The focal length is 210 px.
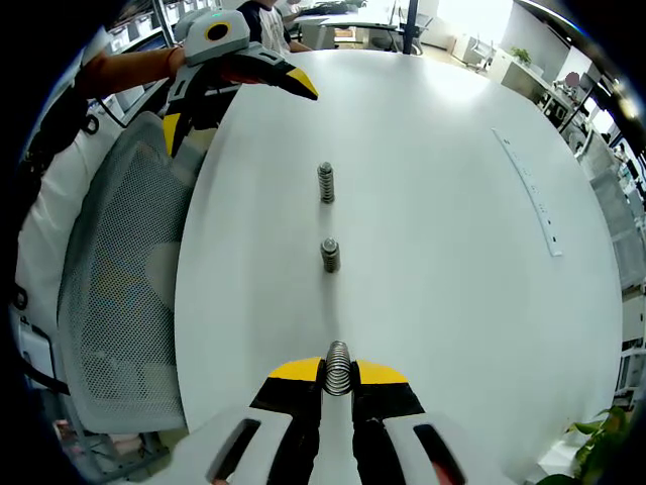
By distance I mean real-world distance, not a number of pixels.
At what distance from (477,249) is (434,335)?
123 millimetres

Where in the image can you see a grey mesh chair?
(110, 303)

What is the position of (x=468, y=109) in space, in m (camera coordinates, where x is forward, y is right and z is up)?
(0.326, 0.312, 0.341)

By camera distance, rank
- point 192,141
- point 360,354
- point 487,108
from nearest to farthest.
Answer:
point 360,354, point 192,141, point 487,108

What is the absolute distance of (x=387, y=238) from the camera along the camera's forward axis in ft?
0.757

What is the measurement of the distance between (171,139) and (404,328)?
294mm

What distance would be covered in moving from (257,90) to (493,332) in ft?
2.002

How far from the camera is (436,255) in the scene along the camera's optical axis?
224 millimetres

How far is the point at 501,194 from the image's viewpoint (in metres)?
0.251

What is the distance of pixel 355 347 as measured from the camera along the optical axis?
0.196 meters

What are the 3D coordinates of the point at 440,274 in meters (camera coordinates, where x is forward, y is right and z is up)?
(0.217, 0.120, -0.017)

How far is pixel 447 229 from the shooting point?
0.233m

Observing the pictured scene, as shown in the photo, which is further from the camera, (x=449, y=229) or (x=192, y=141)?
(x=192, y=141)

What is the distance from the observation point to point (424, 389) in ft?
0.587

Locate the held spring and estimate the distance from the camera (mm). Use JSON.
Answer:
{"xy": [338, 370], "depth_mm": 100}

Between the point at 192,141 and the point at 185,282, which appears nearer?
the point at 185,282

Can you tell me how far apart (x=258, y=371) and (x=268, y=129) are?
1.131 ft

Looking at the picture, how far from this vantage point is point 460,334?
19.5 cm

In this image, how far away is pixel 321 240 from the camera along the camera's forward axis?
0.760 feet
